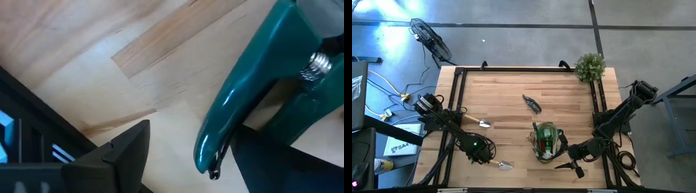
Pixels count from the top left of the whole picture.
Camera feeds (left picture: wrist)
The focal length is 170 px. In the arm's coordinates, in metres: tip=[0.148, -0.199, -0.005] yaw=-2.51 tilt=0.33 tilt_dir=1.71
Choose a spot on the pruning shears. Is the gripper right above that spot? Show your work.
Pruning shears: at (236, 91)
Where the gripper would land: (189, 128)
Error right in the picture ≈ 0.018 m
Error up in the picture ≈ 0.044 m
Picture right, in the arm's axes = (cos(yaw), sin(yaw)) = (cos(-2.51), sin(-2.51)) = (-0.807, -0.590)
Picture up, in the arm's axes = (-sin(yaw), cos(yaw)) = (0.590, -0.807)
Move = error right × picture right + error up × picture up = 0.018 × (-0.807, -0.590) + 0.044 × (0.590, -0.807) = (0.011, -0.046) m
Target = tip + move = (0.148, -0.199) + (0.011, -0.046) = (0.159, -0.245) m
Distance to move = √(0.011² + (-0.046)²) = 0.047 m
Lined up (within 0.02 m)? 0.047 ≥ 0.02, so no
